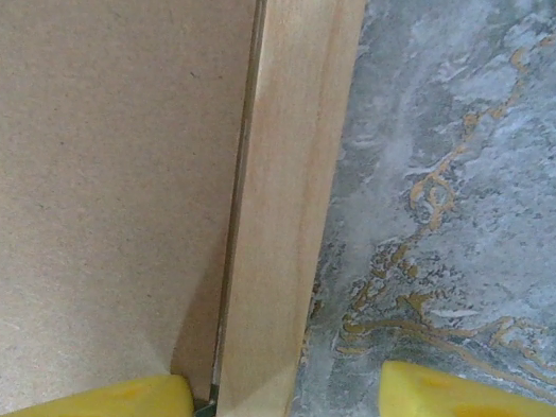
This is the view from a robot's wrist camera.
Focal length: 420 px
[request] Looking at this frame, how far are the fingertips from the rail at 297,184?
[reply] 4.8 centimetres
